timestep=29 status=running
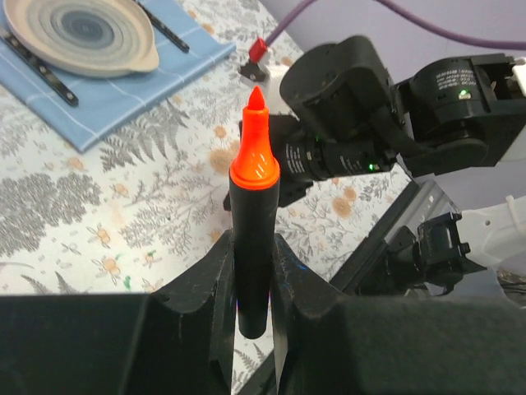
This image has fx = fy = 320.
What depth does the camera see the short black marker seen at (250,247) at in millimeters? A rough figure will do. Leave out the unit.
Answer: 110
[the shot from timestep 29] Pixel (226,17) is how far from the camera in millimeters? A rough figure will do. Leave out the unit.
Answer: 637
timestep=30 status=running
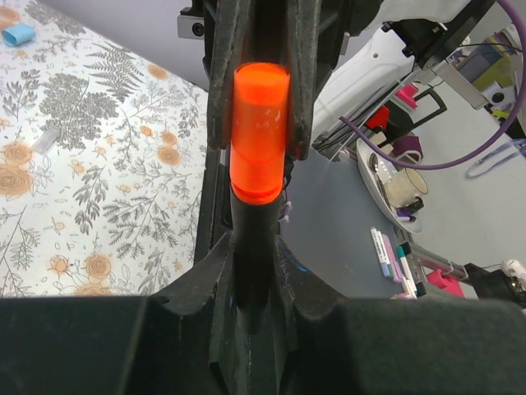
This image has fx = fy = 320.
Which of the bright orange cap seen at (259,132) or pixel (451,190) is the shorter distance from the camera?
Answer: bright orange cap seen at (259,132)
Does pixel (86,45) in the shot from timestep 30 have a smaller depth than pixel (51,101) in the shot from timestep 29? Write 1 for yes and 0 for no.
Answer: 0
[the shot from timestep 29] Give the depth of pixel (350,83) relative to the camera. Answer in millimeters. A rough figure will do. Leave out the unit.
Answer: 218
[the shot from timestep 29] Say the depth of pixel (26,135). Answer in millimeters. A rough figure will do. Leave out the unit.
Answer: 364
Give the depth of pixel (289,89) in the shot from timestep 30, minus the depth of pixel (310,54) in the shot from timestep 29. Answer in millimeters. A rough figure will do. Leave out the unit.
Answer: -157
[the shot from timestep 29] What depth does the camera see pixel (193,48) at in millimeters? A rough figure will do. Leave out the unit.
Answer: 552
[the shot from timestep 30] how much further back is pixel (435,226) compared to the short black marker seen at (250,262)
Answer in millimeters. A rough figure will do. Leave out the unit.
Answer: 2138
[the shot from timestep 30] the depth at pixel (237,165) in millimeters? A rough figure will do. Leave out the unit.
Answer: 97
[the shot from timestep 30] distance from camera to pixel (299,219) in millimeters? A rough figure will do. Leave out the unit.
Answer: 628
